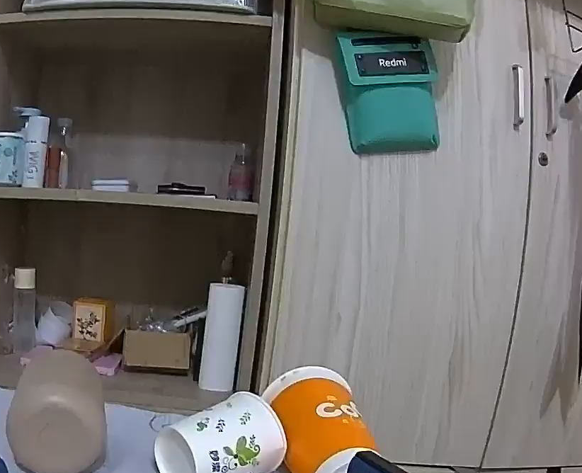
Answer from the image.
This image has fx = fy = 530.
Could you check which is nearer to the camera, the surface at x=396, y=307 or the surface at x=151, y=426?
the surface at x=151, y=426
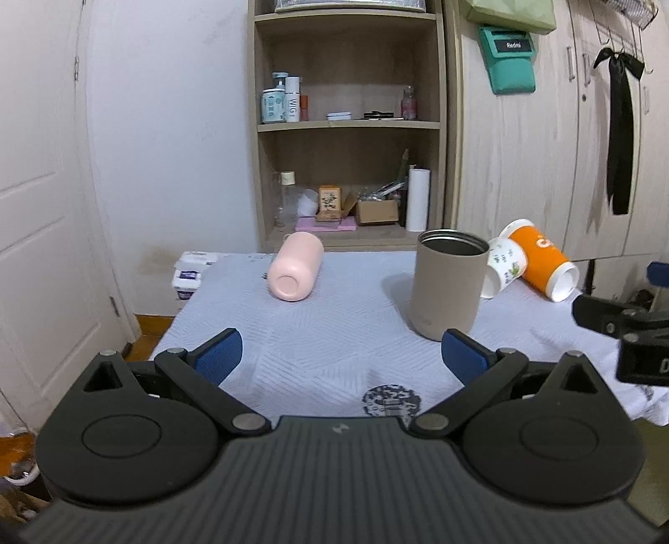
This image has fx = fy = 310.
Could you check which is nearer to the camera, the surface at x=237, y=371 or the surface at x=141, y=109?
the surface at x=237, y=371
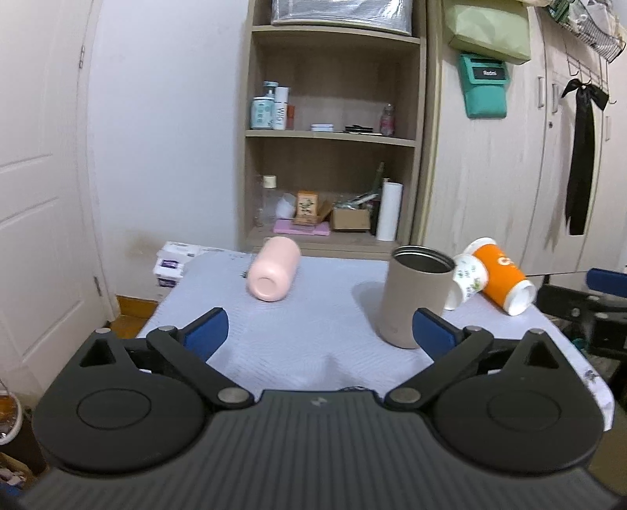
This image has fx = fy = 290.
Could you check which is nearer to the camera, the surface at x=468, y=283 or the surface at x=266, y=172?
the surface at x=468, y=283
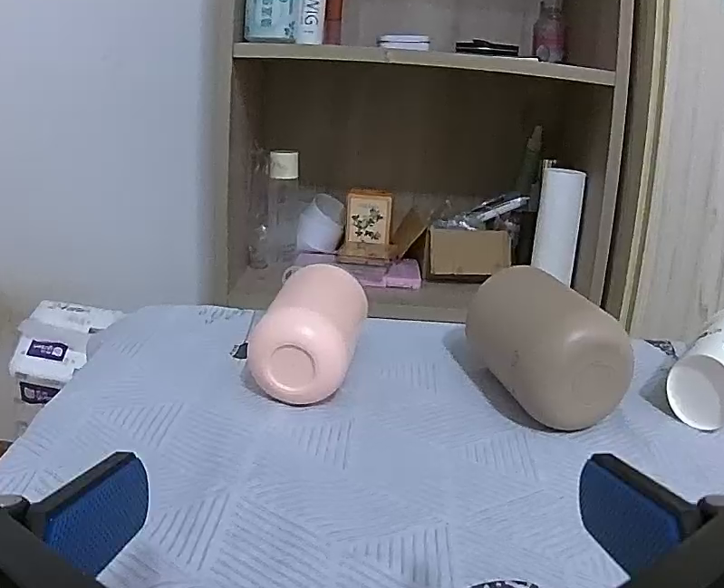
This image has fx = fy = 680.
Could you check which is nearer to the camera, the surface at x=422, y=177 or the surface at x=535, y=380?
the surface at x=535, y=380
